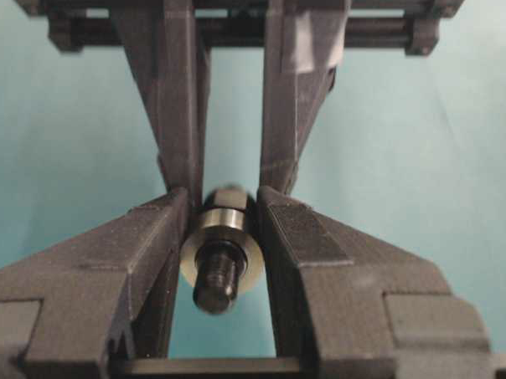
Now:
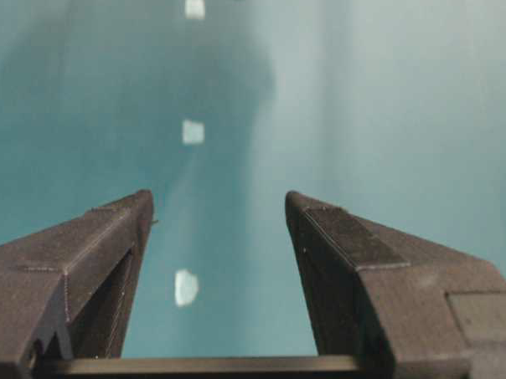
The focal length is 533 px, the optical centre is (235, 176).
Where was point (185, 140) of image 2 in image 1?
out of view
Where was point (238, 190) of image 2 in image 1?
out of view
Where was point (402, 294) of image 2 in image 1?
on the gripper
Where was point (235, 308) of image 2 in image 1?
out of view
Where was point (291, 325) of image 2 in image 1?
out of view
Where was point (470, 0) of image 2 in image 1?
[499, 204]
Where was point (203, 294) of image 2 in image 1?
out of view
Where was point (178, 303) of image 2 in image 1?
out of view
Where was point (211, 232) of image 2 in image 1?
out of view
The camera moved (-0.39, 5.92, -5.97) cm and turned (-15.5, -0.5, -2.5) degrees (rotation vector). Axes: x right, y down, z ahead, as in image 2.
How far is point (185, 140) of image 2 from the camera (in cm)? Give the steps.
Match in image 1: out of view, so can't triangulate
Estimated depth ≈ 30.2 cm
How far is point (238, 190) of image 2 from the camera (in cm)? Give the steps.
Match in image 1: out of view, so can't triangulate
Estimated depth ≈ 29.5 cm
